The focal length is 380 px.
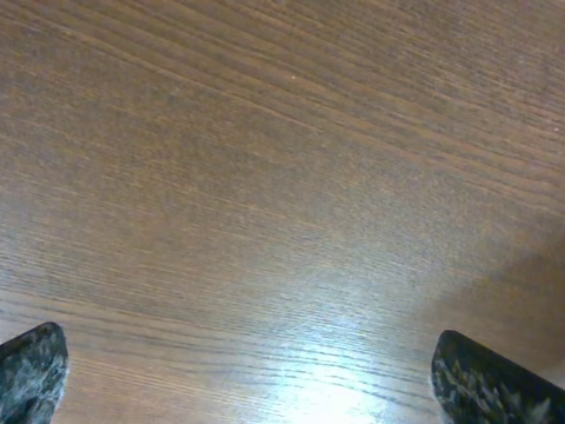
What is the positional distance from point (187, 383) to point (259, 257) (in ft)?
0.322

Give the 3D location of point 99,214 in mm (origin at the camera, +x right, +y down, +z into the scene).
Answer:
(-102, 2, 206)

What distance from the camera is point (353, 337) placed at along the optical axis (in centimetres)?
25.6

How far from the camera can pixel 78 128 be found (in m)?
0.193

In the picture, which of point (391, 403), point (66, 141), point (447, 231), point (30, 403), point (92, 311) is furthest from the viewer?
point (391, 403)

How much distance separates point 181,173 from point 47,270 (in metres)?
0.096

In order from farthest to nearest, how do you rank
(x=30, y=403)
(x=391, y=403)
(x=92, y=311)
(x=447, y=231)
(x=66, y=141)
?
(x=391, y=403)
(x=447, y=231)
(x=92, y=311)
(x=66, y=141)
(x=30, y=403)

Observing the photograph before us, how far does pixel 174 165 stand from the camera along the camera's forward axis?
0.206 meters

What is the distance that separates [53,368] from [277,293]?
0.162 metres

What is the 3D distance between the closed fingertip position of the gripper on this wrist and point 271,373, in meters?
0.174

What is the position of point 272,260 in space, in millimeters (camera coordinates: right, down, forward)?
(-6, 29, 231)

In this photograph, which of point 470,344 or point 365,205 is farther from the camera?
point 365,205

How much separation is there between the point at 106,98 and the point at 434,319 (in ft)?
0.803

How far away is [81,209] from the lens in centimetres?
20.3

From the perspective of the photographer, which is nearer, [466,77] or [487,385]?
[487,385]

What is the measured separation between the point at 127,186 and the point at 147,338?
9.6 cm

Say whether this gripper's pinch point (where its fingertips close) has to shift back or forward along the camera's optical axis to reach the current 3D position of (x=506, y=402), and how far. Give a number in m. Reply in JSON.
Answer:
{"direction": "back", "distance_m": 0.022}

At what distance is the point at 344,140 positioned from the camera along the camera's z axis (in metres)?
0.220

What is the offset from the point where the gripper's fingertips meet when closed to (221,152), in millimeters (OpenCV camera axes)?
(-26, -67, 114)

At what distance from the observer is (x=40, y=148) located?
0.192 meters

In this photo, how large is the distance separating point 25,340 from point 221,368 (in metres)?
0.185

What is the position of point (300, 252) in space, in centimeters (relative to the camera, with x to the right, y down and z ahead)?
(1.1, 2.5, 23.3)

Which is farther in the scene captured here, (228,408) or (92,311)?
(228,408)

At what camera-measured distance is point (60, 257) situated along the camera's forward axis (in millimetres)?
208

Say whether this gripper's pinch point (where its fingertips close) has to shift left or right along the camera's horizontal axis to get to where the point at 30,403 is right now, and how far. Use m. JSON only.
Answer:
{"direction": "left", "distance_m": 0.046}

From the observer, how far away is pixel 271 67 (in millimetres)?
202

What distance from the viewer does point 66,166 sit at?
0.196 m
